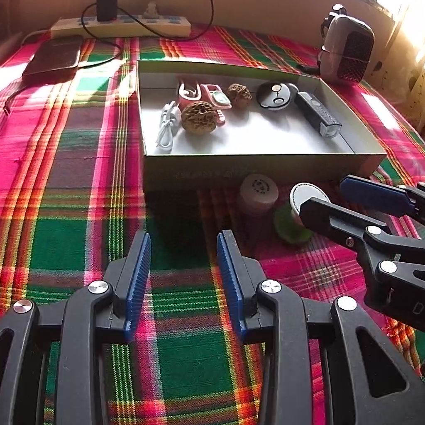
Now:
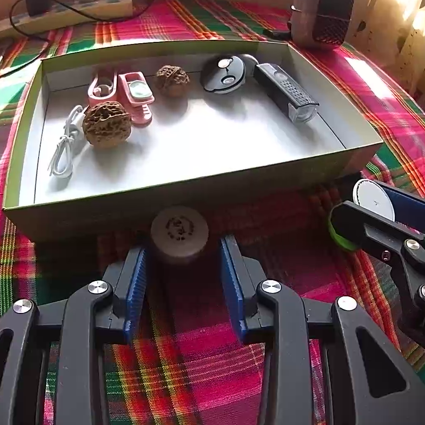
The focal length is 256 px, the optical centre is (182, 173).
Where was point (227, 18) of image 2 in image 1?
[267, 50]
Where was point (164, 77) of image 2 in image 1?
[235, 92]
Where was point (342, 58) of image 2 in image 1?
[359, 94]
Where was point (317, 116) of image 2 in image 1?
[339, 135]
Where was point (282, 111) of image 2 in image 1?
[314, 128]
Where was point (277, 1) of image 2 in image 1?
[308, 39]
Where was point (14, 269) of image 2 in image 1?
[125, 212]
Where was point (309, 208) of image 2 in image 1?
[335, 194]
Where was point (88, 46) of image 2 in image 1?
[160, 57]
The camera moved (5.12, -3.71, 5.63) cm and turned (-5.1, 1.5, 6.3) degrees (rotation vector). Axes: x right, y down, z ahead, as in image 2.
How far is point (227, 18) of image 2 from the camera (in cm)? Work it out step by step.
In image 1: (267, 50)
Lens distortion: too large to triangulate
Estimated depth ~ 36.9 cm
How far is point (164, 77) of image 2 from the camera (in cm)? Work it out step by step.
In image 1: (235, 92)
Lens distortion: too large to triangulate
Estimated depth ~ 18.6 cm
